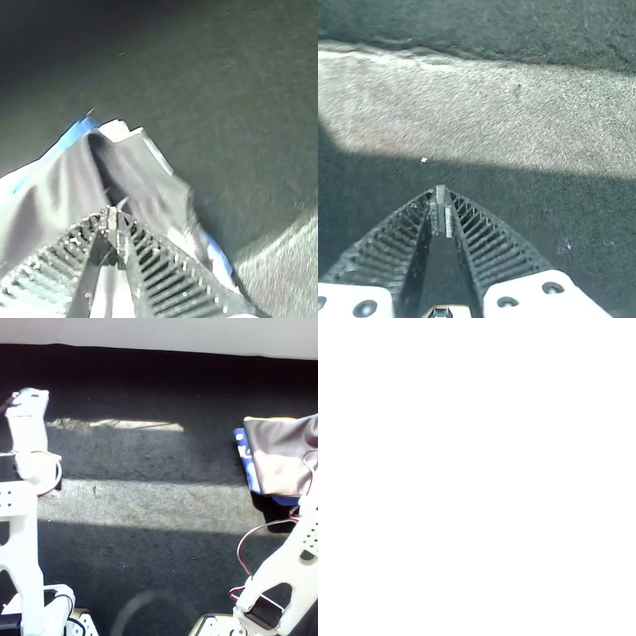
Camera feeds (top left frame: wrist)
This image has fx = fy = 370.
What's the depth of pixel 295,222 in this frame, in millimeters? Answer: Close to 280 mm.
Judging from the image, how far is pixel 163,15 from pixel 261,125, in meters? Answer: Straight line: 0.124 m.
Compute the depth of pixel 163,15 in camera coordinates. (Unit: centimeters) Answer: It's about 31.7 cm away.
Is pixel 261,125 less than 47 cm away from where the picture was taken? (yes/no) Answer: Yes
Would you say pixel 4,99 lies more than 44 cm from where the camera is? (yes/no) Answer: No
